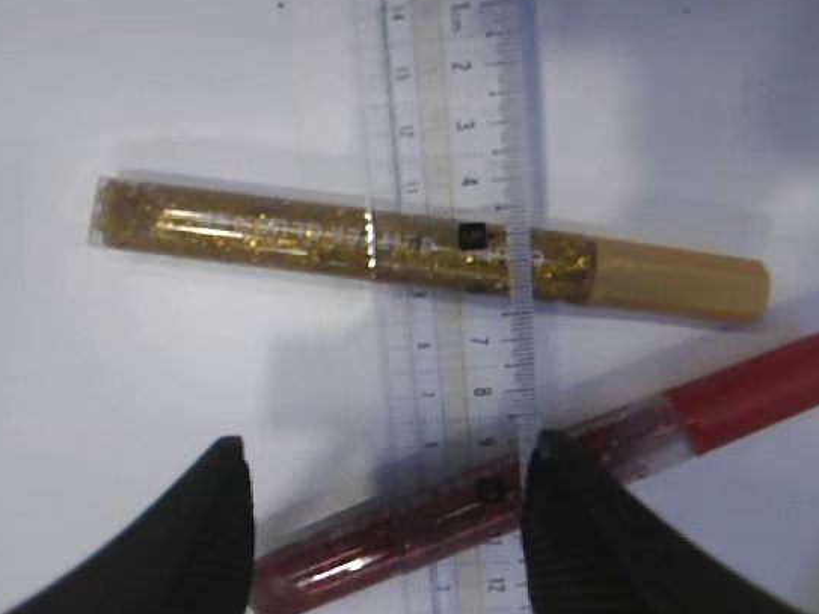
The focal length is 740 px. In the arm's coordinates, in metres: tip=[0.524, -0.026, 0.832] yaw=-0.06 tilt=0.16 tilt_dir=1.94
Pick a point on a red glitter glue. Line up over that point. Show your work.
Red glitter glue: at (459, 515)
Spot straight below the gripper: (394, 369)
Error right in the picture: about 0.014 m
Error up in the picture: about -0.025 m
Picture right, in the arm's axes = (cos(yaw), sin(yaw)) = (cos(-0.06), sin(-0.06)) = (0.998, -0.060)
Picture up, in the arm's axes = (-sin(yaw), cos(yaw)) = (0.060, 0.998)
Move = error right * picture right + error up * picture up = 0.014 * (0.998, -0.060) + (-0.025) * (0.060, 0.998) = (0.012, -0.026) m
Target = tip + move = (0.524, -0.026) + (0.012, -0.026) = (0.536, -0.052) m
Length of the move = sqrt(0.012^2 + (-0.026)^2) = 0.029 m
Lined up before moving (within 0.02 m)? 0.029 >= 0.02, so no
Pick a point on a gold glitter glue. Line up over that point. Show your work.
Gold glitter glue: at (420, 246)
Spot straight below the gripper: (394, 369)
Error right in the picture: about 0.005 m
Error up in the picture: about 0.028 m
Picture right, in the arm's axes = (cos(yaw), sin(yaw)) = (cos(-0.06), sin(-0.06)) = (0.998, -0.060)
Picture up, in the arm's axes = (-sin(yaw), cos(yaw)) = (0.060, 0.998)
Move = error right * picture right + error up * picture up = 0.005 * (0.998, -0.060) + 0.028 * (0.060, 0.998) = (0.007, 0.028) m
Target = tip + move = (0.524, -0.026) + (0.007, 0.028) = (0.531, 0.002) m
Length of the move = sqrt(0.007^2 + 0.028^2) = 0.029 m
Lined up before moving (within 0.02 m)? 0.029 >= 0.02, so no
